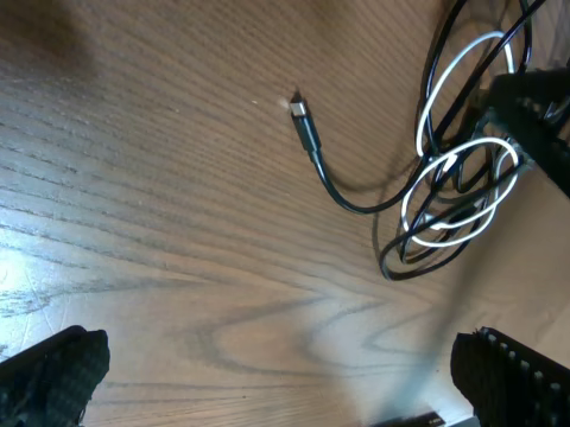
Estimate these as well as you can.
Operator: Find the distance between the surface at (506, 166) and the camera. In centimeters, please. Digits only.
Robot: 34.0
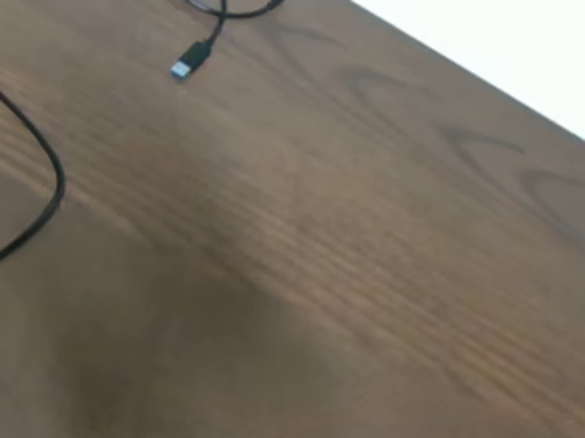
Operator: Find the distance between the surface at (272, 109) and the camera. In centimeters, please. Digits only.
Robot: 55.2
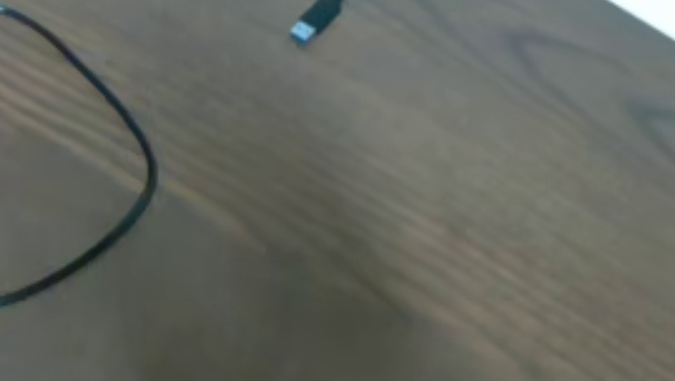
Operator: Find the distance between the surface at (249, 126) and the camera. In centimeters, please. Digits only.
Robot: 49.6
